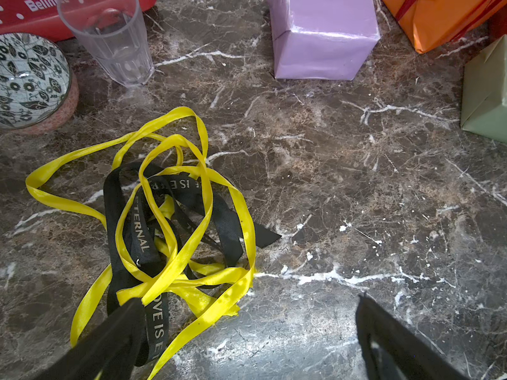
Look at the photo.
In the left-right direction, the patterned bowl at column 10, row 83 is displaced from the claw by 0.305 m to the left.
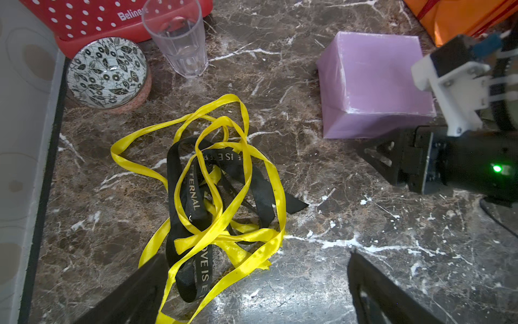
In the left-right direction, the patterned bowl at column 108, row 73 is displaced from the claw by 0.253 m to the left.
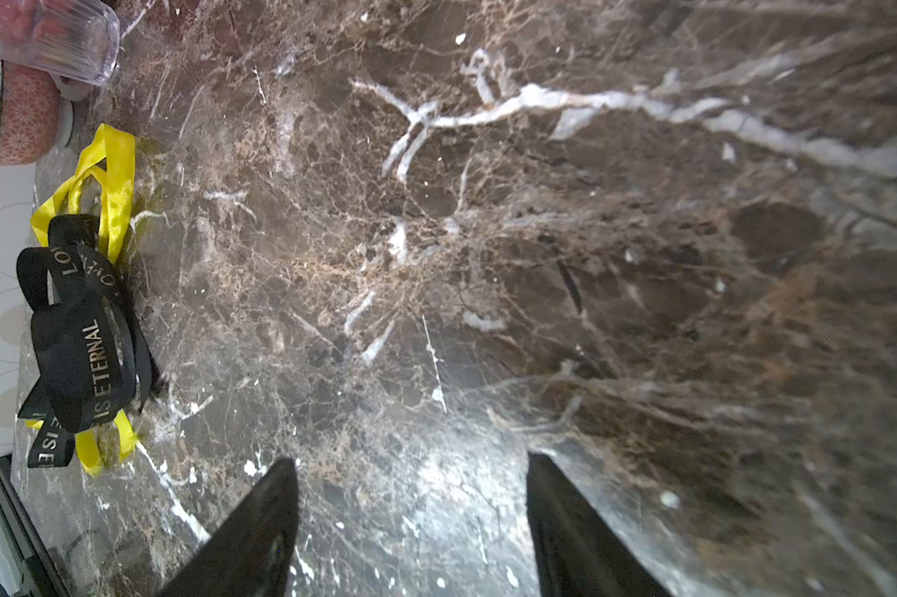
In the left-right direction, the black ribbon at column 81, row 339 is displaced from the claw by 0.271 m to the left.
